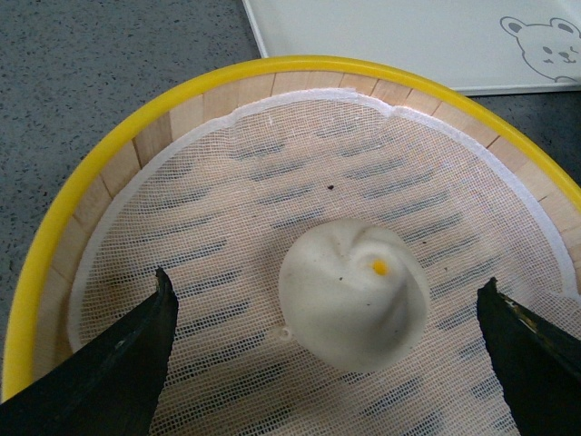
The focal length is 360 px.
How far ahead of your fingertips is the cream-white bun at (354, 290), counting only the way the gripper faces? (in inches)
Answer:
0.5 in.
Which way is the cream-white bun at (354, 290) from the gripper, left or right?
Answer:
Right.
